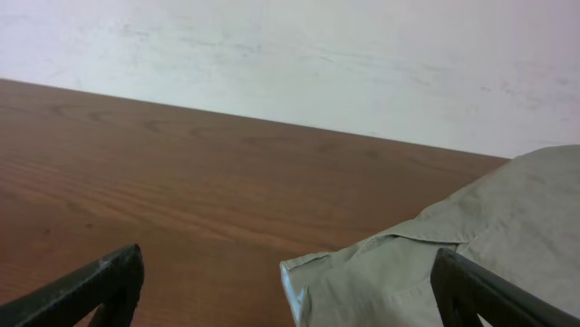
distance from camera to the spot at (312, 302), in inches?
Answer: roughly 10.1 in
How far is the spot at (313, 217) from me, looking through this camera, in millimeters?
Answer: roughly 369 mm
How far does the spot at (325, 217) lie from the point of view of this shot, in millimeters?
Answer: roughly 371 mm
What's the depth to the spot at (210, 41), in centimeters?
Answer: roughly 55.4 cm
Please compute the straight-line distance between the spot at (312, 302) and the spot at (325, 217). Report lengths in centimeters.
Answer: roughly 12.9 cm
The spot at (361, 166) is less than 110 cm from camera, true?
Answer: yes
